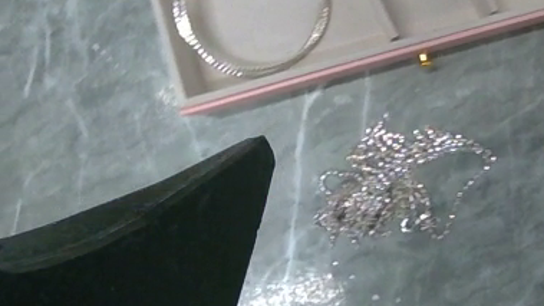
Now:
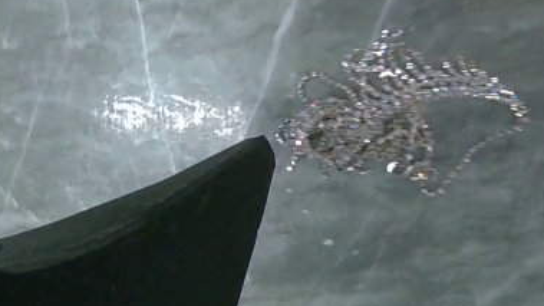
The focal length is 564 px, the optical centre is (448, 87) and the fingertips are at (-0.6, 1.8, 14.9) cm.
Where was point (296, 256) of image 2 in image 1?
out of view
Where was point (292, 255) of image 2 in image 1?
out of view
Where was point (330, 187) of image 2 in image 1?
[364, 252]
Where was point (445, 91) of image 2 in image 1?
[425, 156]
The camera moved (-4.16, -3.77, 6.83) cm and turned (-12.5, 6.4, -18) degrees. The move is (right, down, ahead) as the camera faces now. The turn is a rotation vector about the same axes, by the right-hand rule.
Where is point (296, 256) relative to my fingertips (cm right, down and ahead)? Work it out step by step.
Match in image 1: out of view, so can't triangulate
Estimated depth ≈ 21.5 cm
Right of the camera = (x − centre x) × depth / focal length = (296 − 448) × 21.5 / 564 = -5.8 cm
Down from the camera = (y − centre y) × depth / focal length = (256 − 87) × 21.5 / 564 = 6.4 cm
From the fingertips = (right, down, depth) − fingertips = (-5.8, 6.4, 21.5) − (-0.6, 1.8, 14.9) = (-5.2, 4.6, 6.6) cm
Between the fingers? no
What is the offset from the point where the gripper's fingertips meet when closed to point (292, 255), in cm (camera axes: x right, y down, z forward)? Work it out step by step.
Match in image 1: out of view, so can't triangulate
Estimated depth ≈ 21.4 cm
Right of the camera = (x − centre x) × depth / focal length = (292 − 448) × 21.4 / 564 = -5.9 cm
Down from the camera = (y − centre y) × depth / focal length = (255 − 87) × 21.4 / 564 = 6.4 cm
From the fingertips = (right, down, depth) − fingertips = (-5.9, 6.4, 21.4) − (-0.6, 1.8, 14.9) = (-5.3, 4.6, 6.5) cm
Between the fingers? no
